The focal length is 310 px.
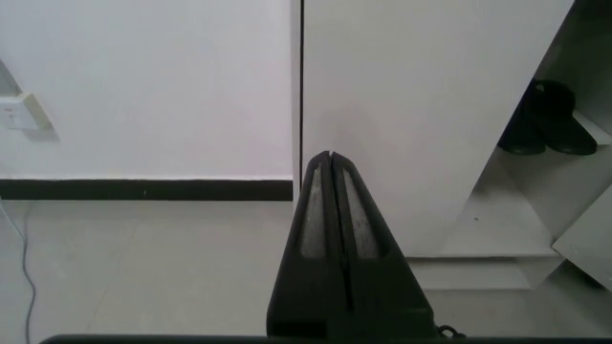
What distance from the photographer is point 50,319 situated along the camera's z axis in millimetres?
523

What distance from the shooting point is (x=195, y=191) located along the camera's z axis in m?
0.696

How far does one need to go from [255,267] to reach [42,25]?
1.710 feet

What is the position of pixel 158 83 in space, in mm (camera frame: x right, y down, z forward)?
(-250, -158, 534)

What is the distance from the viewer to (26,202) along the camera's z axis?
2.322 feet

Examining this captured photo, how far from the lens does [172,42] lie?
0.488 m

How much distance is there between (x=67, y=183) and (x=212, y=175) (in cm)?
31.9

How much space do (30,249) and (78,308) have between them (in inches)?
7.76

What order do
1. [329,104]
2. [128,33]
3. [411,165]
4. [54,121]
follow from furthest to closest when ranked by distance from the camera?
1. [54,121]
2. [128,33]
3. [411,165]
4. [329,104]

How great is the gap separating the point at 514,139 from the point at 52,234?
0.849 m

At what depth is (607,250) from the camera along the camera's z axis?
424 millimetres

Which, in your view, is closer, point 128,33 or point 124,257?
point 128,33

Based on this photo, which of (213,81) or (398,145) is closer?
(398,145)

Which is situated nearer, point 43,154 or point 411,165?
point 411,165

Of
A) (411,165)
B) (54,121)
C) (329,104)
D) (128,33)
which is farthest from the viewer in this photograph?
(54,121)

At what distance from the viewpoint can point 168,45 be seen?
491mm

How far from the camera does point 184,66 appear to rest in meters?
0.513

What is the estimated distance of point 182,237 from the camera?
650mm

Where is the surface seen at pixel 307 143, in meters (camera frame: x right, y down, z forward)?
(0.003, -0.033, 0.325)

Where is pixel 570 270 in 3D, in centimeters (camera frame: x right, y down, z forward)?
(53.2, 19.1, 61.8)

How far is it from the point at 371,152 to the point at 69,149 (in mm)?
616

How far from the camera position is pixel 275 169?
26.23 inches

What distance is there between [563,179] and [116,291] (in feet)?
2.552
